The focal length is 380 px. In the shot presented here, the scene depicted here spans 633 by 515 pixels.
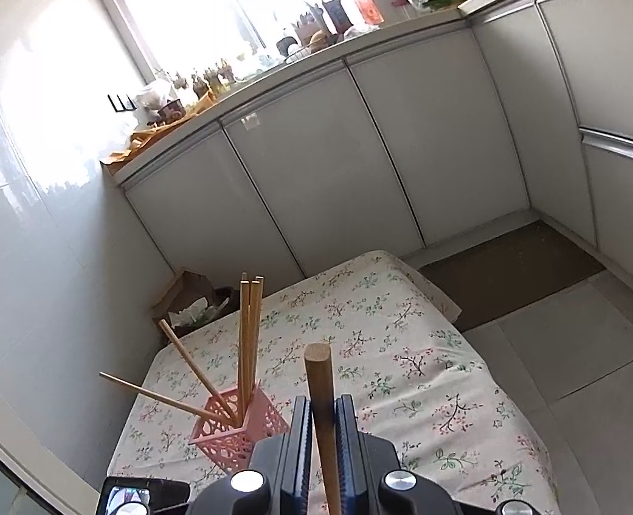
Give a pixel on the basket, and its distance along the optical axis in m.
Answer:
[241, 434], 0.321 m

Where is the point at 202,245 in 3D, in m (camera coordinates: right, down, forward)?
(-0.368, -0.045, 1.178)

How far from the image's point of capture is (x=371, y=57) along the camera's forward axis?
95.3cm

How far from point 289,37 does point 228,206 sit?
86.3 cm

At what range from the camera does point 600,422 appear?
1.575 ft

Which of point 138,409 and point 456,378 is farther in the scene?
point 138,409

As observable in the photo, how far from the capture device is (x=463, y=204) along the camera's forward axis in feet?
3.664

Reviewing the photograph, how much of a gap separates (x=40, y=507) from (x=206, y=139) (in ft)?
3.267

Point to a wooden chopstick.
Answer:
(322, 402)

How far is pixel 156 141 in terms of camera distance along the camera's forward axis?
1051mm

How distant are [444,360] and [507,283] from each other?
26.14 inches

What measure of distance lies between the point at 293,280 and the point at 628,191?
0.991m

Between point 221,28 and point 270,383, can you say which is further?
point 221,28

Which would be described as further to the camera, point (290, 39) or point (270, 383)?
point (290, 39)

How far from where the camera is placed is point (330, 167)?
3.539 feet

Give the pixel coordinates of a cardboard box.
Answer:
(191, 298)

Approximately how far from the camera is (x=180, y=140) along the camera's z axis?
41.14 inches

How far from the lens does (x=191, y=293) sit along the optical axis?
1.054 m

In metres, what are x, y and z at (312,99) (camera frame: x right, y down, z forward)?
(-0.012, -0.452, 1.004)

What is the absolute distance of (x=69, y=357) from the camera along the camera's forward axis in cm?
65.9
